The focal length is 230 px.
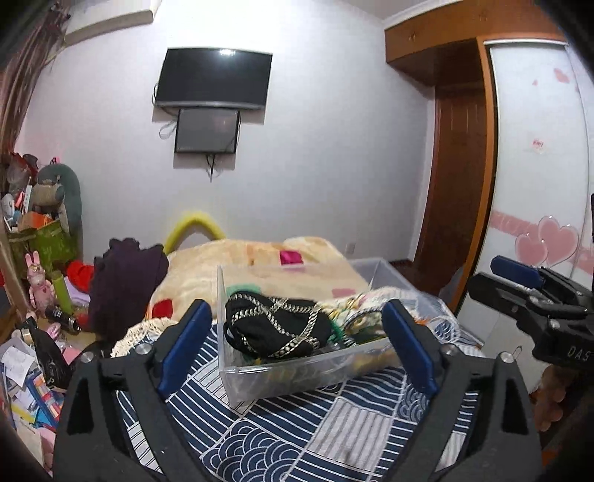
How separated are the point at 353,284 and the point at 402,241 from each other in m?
2.129

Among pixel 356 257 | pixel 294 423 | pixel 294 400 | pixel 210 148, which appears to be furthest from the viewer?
pixel 356 257

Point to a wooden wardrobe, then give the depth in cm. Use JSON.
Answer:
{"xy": [460, 163], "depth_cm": 161.3}

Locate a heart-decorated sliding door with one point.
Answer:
(538, 178)

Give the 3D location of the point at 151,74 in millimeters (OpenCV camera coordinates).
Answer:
(-945, -1074, 952)

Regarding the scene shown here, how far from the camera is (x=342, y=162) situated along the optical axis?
5.510 feet

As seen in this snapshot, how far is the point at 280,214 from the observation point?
163.7cm

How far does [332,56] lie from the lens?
52.77 inches

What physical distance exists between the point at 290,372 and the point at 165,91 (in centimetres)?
154.4

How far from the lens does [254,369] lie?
0.159 m

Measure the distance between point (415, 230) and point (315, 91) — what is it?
1.701 metres

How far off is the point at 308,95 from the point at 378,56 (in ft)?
2.939

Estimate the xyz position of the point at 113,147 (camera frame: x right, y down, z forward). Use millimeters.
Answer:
(-1192, -601, 1023)

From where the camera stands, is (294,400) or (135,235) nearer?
(294,400)

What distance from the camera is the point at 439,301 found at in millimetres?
389

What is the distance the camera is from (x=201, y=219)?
140.6cm

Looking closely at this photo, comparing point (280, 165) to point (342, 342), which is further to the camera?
point (280, 165)

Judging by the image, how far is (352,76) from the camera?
1.452 meters

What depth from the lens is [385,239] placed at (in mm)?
2119
